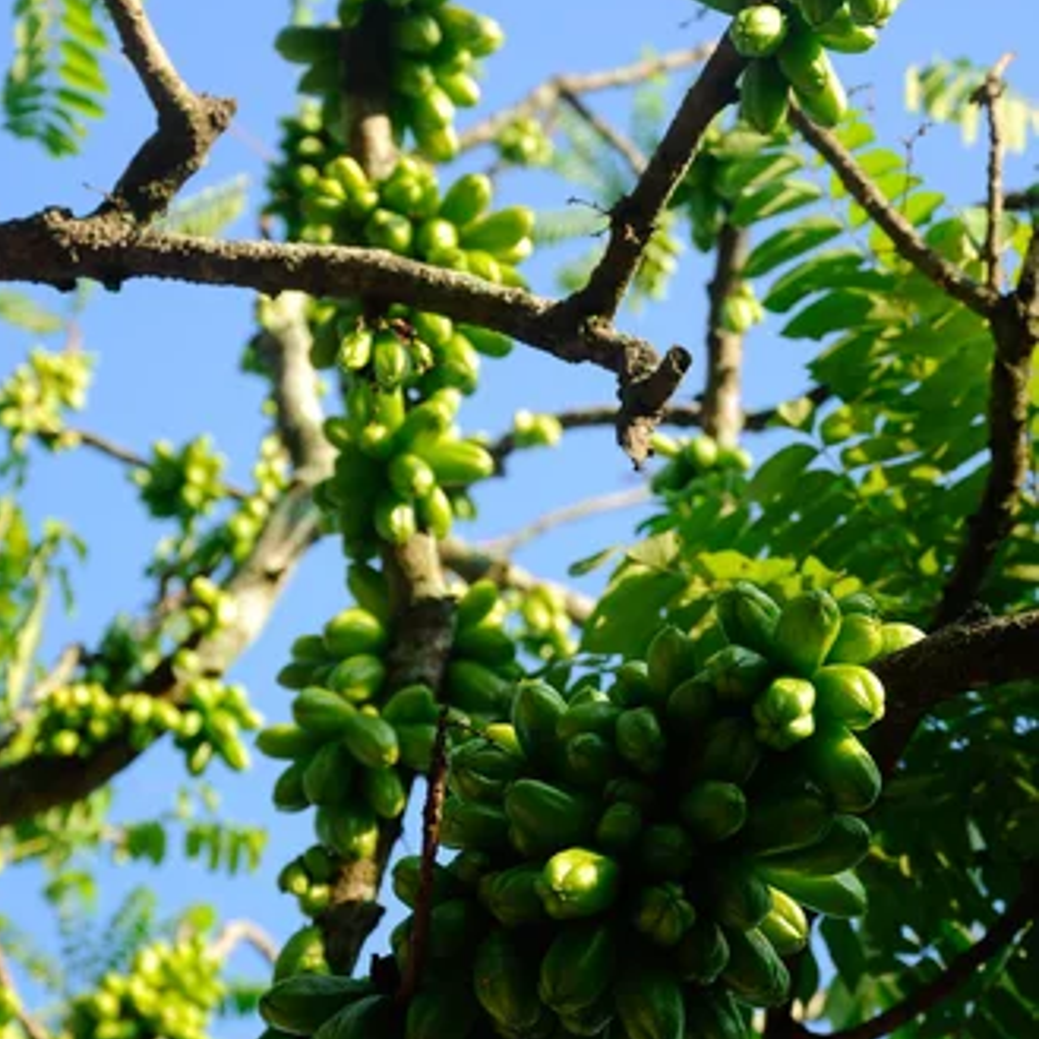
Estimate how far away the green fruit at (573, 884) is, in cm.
216.0
